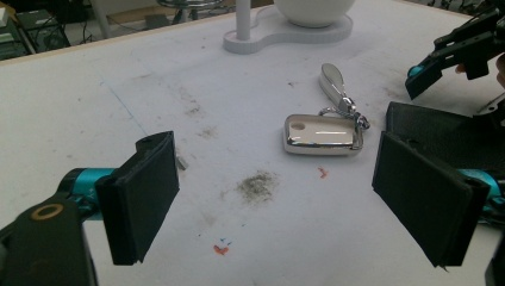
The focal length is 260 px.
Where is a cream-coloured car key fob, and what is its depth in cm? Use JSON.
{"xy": [318, 135], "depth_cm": 22.0}
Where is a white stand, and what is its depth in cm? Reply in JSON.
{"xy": [270, 31], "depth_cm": 40.0}
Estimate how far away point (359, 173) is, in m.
0.21
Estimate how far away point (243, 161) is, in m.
0.21
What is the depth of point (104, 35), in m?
1.61
